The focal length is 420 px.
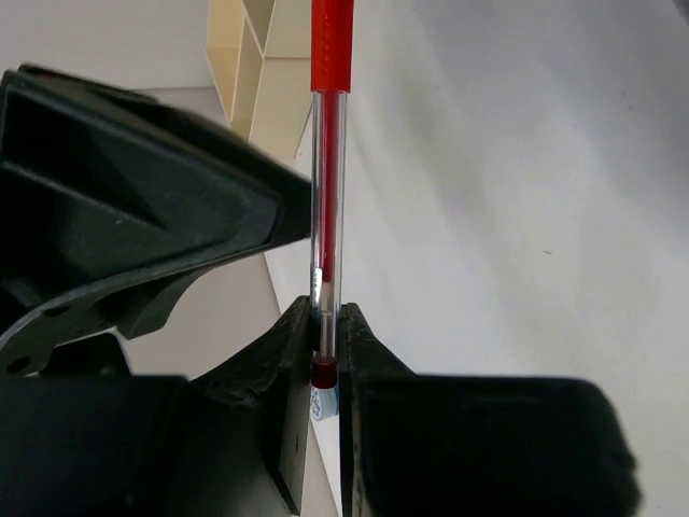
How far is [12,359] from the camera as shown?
5.34 inches

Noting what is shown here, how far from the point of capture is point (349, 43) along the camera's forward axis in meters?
0.11

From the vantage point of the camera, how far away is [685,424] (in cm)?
20.3

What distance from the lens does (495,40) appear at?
10.21 inches

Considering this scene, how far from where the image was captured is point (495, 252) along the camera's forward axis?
0.29 meters

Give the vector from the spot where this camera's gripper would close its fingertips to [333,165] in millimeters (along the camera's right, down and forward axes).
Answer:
(3, -42, -39)

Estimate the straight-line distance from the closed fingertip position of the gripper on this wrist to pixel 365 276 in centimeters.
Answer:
31.8

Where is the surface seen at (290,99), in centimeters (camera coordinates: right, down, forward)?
(-6.2, -18.5, 48.1)

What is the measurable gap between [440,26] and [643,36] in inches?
5.58

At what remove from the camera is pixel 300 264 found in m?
0.65

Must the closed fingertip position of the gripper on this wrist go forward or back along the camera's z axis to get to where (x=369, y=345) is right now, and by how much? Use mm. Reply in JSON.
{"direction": "back", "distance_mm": 50}

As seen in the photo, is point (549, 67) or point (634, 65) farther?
point (549, 67)

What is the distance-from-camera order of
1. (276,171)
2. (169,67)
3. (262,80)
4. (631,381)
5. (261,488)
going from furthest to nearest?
1. (169,67)
2. (262,80)
3. (631,381)
4. (276,171)
5. (261,488)

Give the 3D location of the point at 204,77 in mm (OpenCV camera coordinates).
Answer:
(-284, -374, 848)

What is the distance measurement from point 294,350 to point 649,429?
0.22 meters

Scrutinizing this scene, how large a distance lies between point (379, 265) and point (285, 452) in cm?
37.5

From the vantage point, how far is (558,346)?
0.26 meters

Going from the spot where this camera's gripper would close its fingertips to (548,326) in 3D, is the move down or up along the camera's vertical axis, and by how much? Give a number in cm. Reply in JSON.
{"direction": "down", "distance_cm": 2.4}

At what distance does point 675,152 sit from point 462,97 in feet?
0.46

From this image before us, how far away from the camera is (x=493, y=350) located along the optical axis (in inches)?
12.20

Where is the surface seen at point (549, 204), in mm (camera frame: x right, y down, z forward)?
(121, -34, 247)

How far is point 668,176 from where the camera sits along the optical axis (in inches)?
7.51

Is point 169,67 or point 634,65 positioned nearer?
point 634,65

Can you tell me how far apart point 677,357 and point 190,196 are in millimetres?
229

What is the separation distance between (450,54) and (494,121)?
2.51 inches

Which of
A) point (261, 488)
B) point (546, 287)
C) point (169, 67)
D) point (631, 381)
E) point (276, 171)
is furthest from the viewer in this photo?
point (169, 67)

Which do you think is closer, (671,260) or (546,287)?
(671,260)
